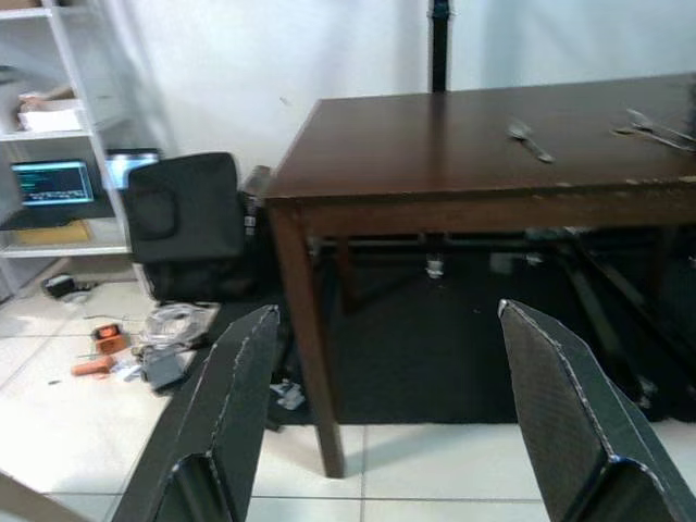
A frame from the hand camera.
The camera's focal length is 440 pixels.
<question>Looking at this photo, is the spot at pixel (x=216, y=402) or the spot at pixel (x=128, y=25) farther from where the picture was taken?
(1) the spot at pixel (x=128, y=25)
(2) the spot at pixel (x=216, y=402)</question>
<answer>(1) the spot at pixel (x=128, y=25)</answer>
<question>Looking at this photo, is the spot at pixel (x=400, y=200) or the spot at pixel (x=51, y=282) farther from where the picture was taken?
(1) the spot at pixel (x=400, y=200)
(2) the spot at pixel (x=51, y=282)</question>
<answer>(2) the spot at pixel (x=51, y=282)</answer>
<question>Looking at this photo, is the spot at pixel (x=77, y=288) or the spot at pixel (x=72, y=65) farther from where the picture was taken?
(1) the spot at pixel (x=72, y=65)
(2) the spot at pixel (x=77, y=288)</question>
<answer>(2) the spot at pixel (x=77, y=288)</answer>
